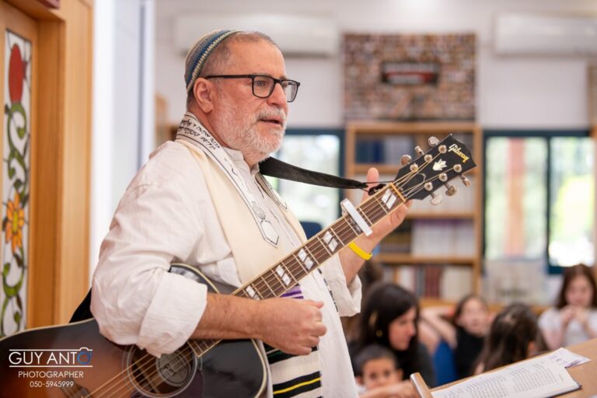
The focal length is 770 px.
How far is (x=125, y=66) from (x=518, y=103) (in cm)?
386

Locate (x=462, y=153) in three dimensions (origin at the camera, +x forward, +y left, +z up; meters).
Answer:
(1.70, -0.36, 0.10)

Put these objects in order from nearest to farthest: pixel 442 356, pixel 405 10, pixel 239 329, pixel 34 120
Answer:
pixel 239 329 → pixel 34 120 → pixel 442 356 → pixel 405 10

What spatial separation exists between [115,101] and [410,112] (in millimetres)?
3364

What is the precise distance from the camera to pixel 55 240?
2.65 metres

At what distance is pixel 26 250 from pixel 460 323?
9.34 feet

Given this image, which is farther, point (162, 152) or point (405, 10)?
point (405, 10)

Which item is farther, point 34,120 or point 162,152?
point 34,120

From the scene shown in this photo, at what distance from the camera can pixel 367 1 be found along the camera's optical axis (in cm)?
651

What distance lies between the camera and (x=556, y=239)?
6.53 metres

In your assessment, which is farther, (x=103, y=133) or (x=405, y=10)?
(x=405, y=10)

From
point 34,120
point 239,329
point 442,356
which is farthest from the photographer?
point 442,356

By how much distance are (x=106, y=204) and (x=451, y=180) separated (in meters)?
1.81

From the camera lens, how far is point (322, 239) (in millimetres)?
1603

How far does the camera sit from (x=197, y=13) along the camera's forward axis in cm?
641

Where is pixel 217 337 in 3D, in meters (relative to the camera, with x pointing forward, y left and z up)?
(1.45, 0.15, -0.26)

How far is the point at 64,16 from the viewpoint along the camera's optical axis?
2621mm

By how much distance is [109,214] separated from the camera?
3.20m

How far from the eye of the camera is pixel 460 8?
646 cm

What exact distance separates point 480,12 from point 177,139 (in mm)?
5262

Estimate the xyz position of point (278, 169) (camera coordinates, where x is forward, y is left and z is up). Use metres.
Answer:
(1.95, 0.05, 0.08)

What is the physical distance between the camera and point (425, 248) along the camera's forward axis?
6297 millimetres

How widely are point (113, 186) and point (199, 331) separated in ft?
6.70
